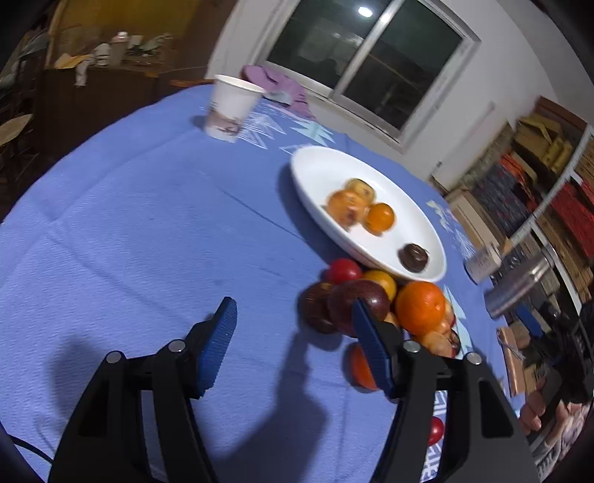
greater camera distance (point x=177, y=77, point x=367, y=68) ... point x=367, y=68
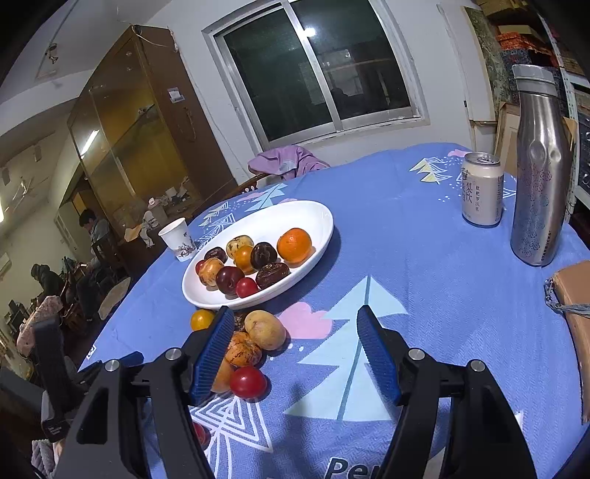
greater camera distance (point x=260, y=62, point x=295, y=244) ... point x=260, y=62
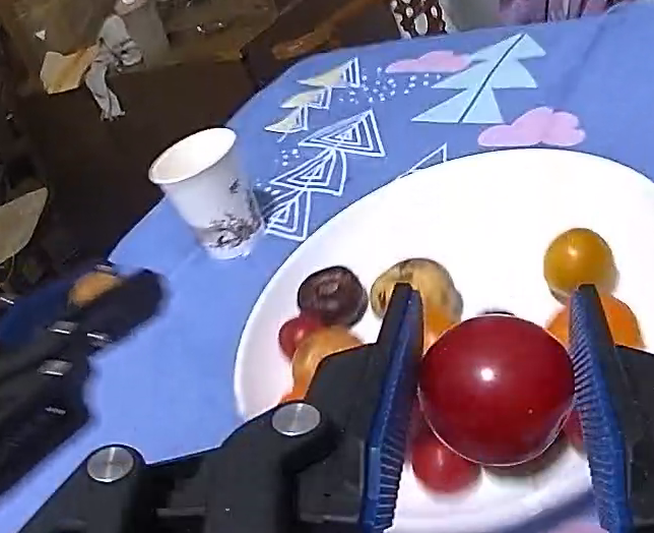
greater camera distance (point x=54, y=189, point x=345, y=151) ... point x=54, y=189
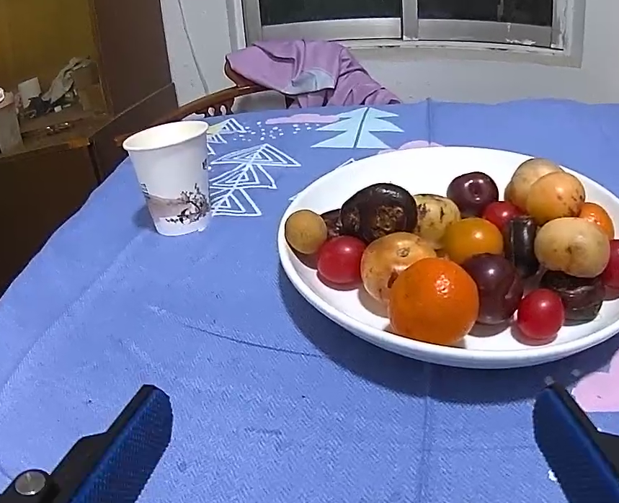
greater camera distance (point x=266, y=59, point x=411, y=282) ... point x=266, y=59
